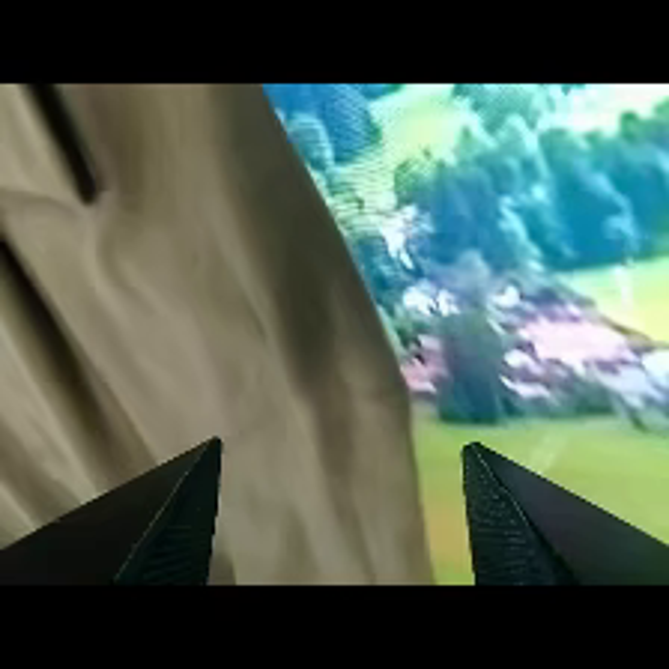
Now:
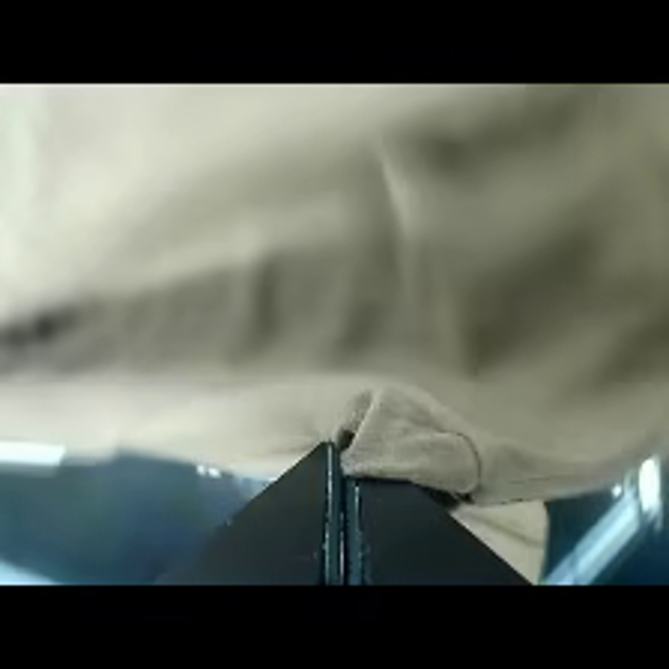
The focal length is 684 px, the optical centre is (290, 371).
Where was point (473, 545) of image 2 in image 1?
on the gripper
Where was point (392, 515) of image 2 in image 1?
on the gripper
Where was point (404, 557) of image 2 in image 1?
on the gripper
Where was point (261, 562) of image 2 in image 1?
on the gripper
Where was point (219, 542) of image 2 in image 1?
on the gripper
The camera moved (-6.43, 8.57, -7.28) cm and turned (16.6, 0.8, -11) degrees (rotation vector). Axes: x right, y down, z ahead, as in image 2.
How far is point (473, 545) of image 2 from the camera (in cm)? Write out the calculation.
Match in image 1: it moves with the camera, so can't triangulate
Estimated depth ≈ 11.6 cm
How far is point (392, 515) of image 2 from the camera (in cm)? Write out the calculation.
Match in image 1: it moves with the camera, so can't triangulate
Estimated depth ≈ 12.7 cm
